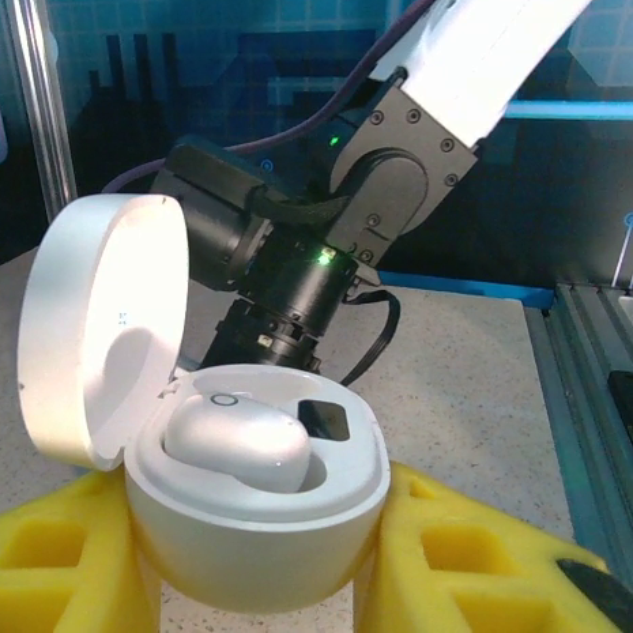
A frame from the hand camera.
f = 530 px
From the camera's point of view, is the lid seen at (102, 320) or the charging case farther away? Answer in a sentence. Checking the charging case against the lid seen at (102, 320), the farther from the camera turns out to be the lid.
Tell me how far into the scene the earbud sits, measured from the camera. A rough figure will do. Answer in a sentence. Relative to the camera, the earbud sits at a depth of 3 in.
